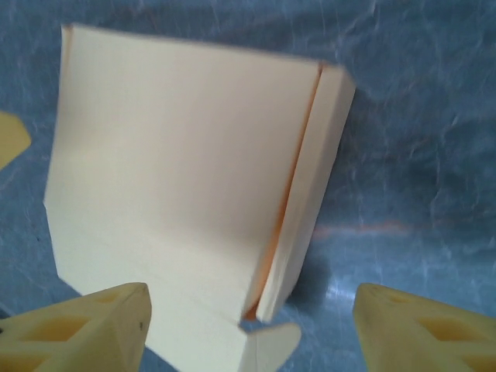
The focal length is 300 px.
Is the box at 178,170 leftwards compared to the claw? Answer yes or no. yes
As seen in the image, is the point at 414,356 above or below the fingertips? below
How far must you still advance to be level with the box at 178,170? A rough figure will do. roughly 5 cm
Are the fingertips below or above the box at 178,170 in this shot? below
